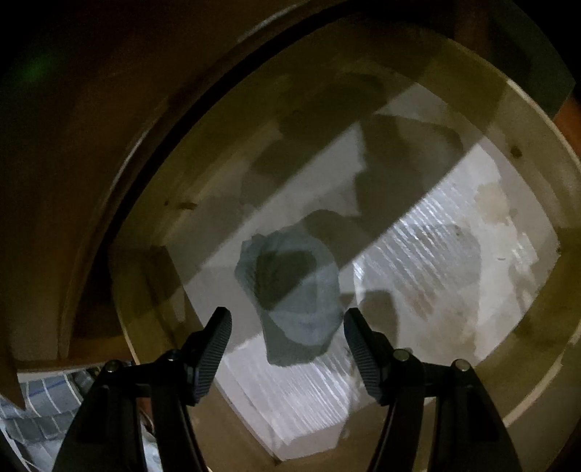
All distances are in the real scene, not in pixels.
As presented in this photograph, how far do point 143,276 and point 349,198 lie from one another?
221 millimetres

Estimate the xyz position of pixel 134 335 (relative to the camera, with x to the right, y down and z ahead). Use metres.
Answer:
(-0.137, 0.079, 0.156)

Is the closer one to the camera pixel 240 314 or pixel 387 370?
pixel 387 370

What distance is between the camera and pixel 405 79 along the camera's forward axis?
0.467 ft

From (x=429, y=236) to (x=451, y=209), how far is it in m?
0.029

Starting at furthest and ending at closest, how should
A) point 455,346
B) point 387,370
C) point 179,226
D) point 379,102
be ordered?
point 179,226, point 379,102, point 455,346, point 387,370

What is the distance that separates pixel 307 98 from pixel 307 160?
0.241 feet

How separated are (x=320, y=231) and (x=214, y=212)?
102 millimetres

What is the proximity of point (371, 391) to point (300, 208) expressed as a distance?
133 millimetres

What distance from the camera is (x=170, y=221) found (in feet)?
0.686

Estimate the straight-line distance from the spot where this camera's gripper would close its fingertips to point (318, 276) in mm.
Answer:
39

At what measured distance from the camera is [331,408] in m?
0.144

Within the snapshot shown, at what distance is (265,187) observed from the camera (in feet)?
0.592

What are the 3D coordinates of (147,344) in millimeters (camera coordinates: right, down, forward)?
(-128, 88, 161)

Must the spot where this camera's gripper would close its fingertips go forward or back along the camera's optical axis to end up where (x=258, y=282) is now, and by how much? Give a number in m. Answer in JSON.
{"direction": "forward", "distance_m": 0.046}

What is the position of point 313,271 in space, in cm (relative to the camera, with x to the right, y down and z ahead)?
(1.9, 1.7, 16.0)

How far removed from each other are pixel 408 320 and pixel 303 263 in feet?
0.292

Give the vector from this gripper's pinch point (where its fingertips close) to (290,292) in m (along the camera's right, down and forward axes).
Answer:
(0.003, -0.001, 0.035)

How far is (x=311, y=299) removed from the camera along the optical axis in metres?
0.159

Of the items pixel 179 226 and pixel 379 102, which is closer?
pixel 379 102

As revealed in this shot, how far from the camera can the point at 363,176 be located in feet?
0.497

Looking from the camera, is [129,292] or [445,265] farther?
[129,292]

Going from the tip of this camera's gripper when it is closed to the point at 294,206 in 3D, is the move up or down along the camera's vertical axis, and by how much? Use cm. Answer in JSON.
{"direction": "up", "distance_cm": 6.7}

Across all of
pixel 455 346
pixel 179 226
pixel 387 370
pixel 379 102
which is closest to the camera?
pixel 387 370

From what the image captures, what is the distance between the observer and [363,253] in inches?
5.81

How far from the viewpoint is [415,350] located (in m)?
0.130

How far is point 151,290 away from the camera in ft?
0.682
